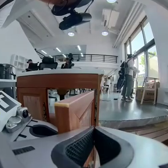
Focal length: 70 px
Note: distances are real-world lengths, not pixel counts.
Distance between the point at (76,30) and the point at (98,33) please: about 2.54 m
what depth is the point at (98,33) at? about 6.99 m
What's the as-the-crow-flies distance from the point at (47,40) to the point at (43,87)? about 10.25 m
